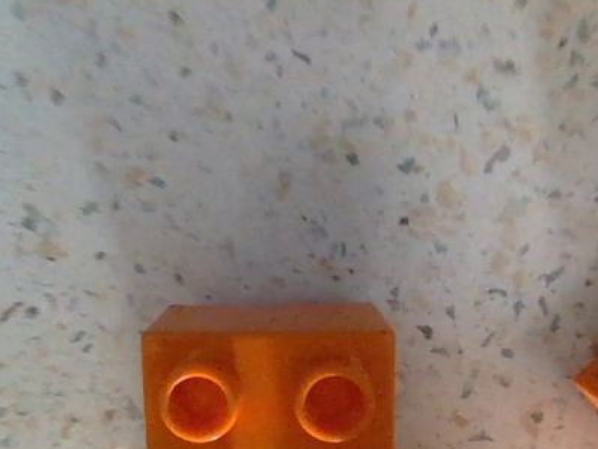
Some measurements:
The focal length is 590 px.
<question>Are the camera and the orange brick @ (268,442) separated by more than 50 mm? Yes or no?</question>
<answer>yes</answer>
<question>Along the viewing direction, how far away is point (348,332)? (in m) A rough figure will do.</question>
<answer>0.07 m</answer>
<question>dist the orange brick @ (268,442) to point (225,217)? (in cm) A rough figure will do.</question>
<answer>4 cm</answer>
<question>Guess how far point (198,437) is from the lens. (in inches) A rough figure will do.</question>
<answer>3 in</answer>
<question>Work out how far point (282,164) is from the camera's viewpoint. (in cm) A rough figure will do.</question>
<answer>10 cm</answer>
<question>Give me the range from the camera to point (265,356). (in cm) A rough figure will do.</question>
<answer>7 cm</answer>
